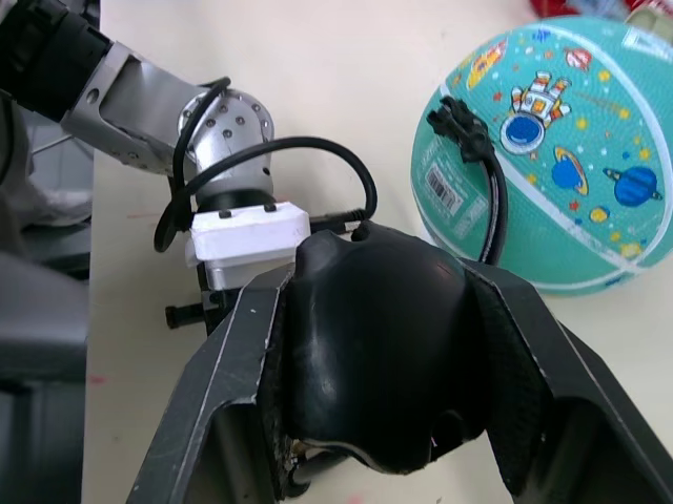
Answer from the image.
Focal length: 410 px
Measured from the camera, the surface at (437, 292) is 0.08 m away.
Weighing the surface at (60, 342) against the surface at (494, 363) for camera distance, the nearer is the surface at (494, 363).
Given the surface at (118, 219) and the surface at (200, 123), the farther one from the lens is the surface at (118, 219).
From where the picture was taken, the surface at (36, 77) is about 0.21 m away.
